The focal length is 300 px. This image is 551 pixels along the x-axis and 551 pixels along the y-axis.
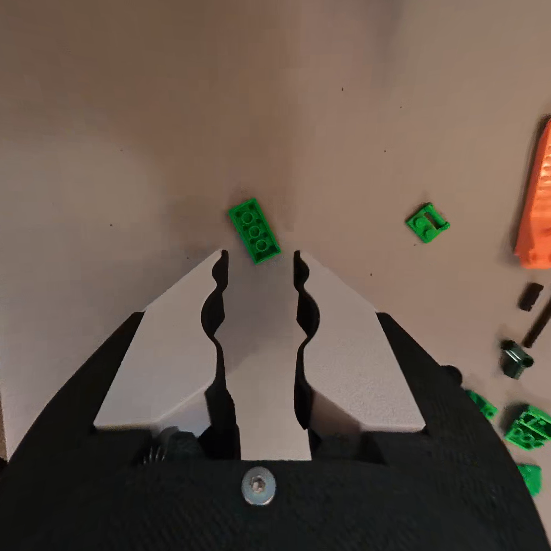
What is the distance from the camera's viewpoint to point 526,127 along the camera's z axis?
0.149 m

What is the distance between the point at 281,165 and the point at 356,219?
0.159ft

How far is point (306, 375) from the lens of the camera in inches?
2.91

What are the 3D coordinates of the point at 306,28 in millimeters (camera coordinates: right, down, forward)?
(14, -114, 140)

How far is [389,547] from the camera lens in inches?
1.71

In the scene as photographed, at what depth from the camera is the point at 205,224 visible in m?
0.162

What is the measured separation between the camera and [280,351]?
0.179 m

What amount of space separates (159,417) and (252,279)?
0.362 ft

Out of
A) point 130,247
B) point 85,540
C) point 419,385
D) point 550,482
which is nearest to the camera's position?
point 85,540

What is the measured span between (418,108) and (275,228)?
0.089 metres

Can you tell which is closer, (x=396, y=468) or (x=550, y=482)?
(x=396, y=468)

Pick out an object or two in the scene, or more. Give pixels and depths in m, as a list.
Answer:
- green two-by-four plate (254, 230): 0.161 m
- table (137, 116): 0.149 m

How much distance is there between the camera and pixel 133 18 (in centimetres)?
13.9

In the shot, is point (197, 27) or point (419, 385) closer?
point (419, 385)

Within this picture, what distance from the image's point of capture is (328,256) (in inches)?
6.51

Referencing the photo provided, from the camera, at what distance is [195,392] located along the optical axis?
68 millimetres

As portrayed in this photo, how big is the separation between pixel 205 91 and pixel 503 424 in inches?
9.99

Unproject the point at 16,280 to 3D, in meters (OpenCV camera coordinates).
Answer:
(-0.155, 0.003, 0.170)
